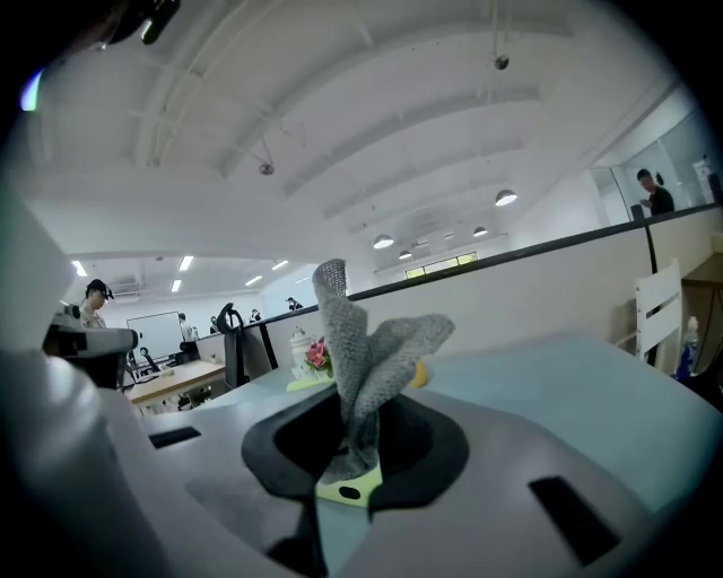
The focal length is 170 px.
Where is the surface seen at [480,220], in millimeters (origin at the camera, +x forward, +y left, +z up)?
(5039, -4192, 2578)

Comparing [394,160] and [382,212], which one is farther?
[382,212]

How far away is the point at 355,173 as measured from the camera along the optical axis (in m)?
3.205

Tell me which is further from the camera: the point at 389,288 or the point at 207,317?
the point at 207,317

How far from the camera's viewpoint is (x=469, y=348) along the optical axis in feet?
1.449

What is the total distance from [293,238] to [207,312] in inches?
173.71

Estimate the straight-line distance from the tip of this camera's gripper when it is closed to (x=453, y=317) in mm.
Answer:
447

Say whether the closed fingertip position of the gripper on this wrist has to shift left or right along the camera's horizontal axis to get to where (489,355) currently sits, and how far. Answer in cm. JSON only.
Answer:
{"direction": "right", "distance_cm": 35.6}

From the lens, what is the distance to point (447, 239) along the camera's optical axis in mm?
5735

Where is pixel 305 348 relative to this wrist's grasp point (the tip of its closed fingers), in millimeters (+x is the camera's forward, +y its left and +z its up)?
(386, 166, -115)

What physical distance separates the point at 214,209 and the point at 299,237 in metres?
1.834

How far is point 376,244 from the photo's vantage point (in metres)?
3.857

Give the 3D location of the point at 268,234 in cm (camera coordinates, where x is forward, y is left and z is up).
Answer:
(282.4, 173.6, 109.7)

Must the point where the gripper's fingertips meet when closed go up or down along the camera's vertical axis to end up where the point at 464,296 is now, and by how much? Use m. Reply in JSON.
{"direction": "up", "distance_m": 0.045}

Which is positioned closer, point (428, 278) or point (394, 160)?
point (428, 278)

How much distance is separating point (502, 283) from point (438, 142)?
3.890m

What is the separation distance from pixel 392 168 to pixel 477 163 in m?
2.124

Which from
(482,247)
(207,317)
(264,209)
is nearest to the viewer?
(264,209)

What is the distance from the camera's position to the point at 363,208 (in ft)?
14.407

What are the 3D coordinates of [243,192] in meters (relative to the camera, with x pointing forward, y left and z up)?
(2.364, 2.078, 1.771)

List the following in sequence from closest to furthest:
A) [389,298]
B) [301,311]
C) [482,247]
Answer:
[389,298] < [301,311] < [482,247]

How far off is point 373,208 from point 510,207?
189.82 inches

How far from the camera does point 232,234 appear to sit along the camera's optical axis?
220.3cm

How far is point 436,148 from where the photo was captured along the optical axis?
2743 mm

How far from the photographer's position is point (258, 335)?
2.824 feet

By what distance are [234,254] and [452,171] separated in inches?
194.29

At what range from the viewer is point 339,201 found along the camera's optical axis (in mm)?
4120
